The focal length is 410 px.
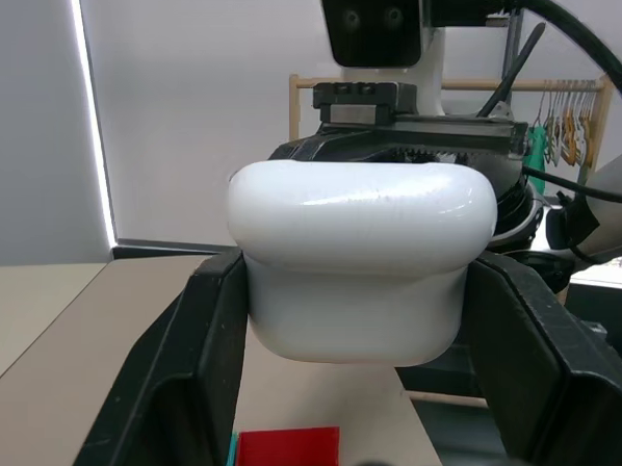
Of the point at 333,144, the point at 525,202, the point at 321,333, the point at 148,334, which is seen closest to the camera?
the point at 148,334

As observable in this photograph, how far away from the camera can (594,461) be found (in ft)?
0.197

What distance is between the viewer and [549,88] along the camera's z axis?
32.78 inches

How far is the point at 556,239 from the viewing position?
0.333 metres

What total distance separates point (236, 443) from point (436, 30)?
0.280 m

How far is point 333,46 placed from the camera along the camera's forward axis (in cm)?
16.3

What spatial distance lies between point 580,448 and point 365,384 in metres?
0.342

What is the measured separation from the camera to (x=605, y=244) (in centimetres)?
31.0

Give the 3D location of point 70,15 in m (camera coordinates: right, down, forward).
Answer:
(-0.667, -0.605, 1.133)

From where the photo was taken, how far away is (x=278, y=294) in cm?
9.1

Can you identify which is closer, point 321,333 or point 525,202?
point 321,333

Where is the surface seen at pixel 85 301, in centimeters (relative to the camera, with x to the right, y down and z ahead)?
(-31.2, 9.5, 56.4)

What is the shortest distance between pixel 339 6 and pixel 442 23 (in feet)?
0.133

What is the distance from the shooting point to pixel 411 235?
0.077 meters

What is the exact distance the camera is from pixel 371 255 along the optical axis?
3.15 inches

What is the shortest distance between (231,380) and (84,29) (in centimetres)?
139.9

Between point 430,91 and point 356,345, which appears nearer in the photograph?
point 356,345

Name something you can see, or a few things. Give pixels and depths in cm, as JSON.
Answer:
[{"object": "case", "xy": [358, 264], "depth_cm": 8.2}]
